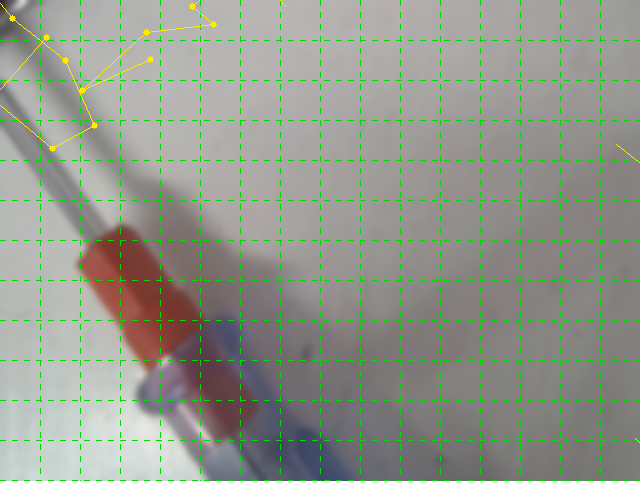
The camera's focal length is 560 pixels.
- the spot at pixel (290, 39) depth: 9.5 cm
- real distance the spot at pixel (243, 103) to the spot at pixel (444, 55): 3.5 cm
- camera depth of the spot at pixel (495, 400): 9.6 cm
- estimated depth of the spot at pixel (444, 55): 9.0 cm
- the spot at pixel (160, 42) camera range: 10.0 cm
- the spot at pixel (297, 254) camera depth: 10.0 cm
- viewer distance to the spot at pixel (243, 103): 9.8 cm
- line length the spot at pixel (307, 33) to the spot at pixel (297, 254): 3.6 cm
